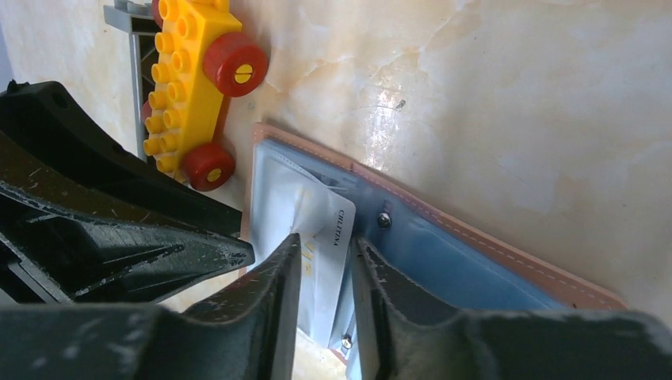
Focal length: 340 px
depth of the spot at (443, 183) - 12.3 centimeters
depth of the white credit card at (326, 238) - 15.2 centimeters
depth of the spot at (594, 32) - 8.7 centimeters
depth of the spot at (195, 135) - 18.2 centimeters
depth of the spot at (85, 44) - 29.9 centimeters
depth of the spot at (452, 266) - 11.6 centimeters
